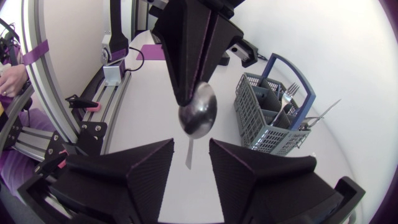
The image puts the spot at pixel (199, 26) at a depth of 0.089 meters.
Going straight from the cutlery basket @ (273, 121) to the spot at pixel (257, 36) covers 1.053 meters.
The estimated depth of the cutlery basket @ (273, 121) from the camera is 0.297 meters.
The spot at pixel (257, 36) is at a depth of 1.045 meters.
